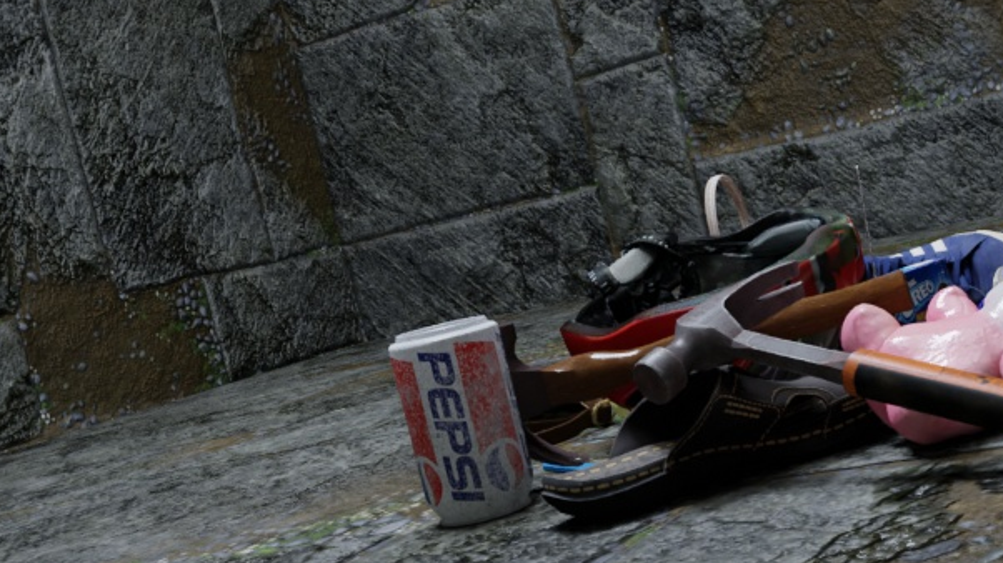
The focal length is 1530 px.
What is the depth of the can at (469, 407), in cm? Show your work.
Opposite edges: (437, 323), (484, 522)
True size across the view ≈ 14.4 cm
Size in pixels = √((484 − 437)² + (522 − 323)²) = 204 px
Distance from the camera = focal length × true size / size in pixels = 1530 × 14.4 / 204 = 108.0 cm
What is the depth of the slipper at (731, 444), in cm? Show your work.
Opposite edges: (543, 498), (861, 399)
True size across the view ≈ 22.1 cm
Size in pixels = √((861 − 543)² + (498 − 399)²) = 333 px
Distance from the camera = focal length × true size / size in pixels = 1530 × 22.1 / 333 = 101.5 cm
